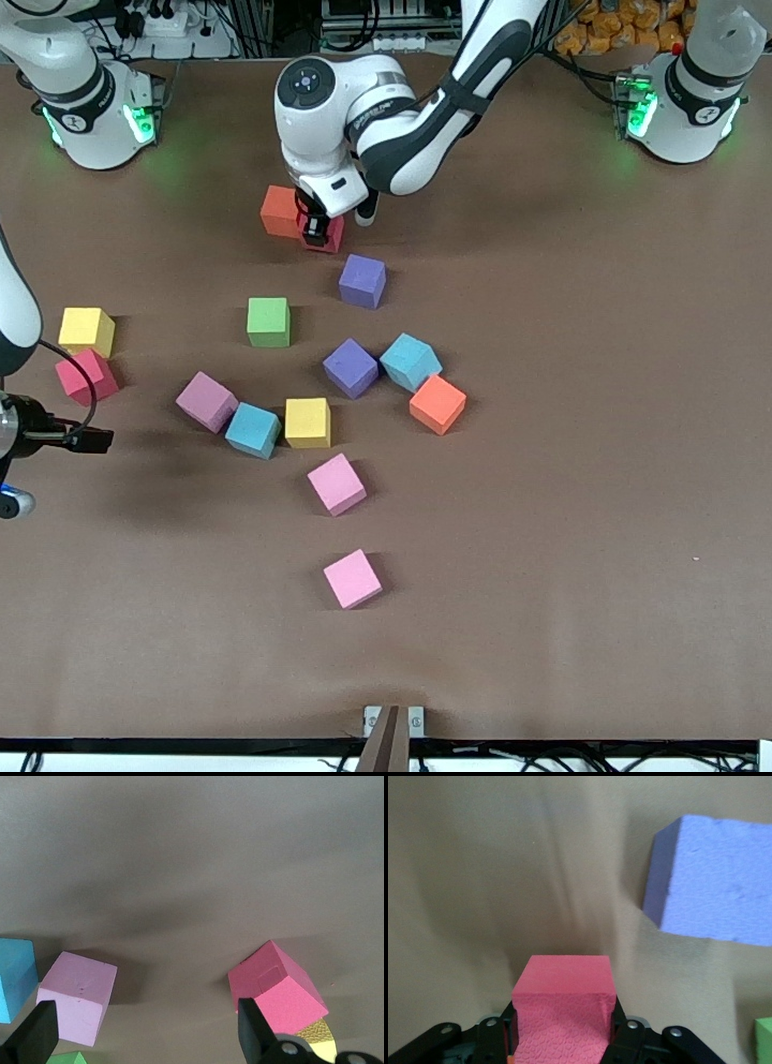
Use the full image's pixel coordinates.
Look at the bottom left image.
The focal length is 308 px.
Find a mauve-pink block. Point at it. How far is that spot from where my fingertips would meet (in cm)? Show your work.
Where the fingertips would meet: at (148, 1002), depth ≈ 16.4 cm
Mauve-pink block: at (77, 997), depth ≈ 28.5 cm
Forward = object depth - fingertip depth = 28.5 - 16.4 = 12.1 cm
Right of the fingertips ≈ -7.3 cm
Down from the fingertips ≈ 4.0 cm
Total distance = sqrt(forward^2 + right^2 + down^2) = sqrt(12.1^2 + (-7.3)^2 + 4.0^2) = 14.7 cm
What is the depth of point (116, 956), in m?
0.334
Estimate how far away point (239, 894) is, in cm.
29.6
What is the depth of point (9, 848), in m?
0.294
